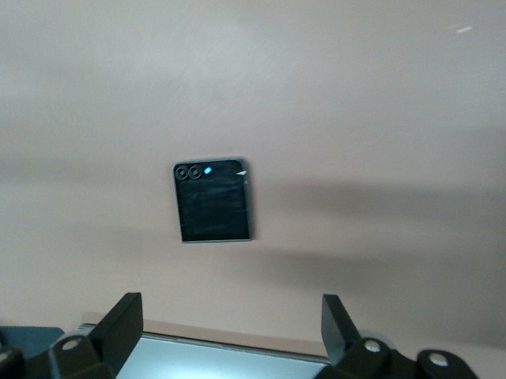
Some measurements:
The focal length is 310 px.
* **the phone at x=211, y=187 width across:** 74 millimetres
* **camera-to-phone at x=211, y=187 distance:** 306 millimetres
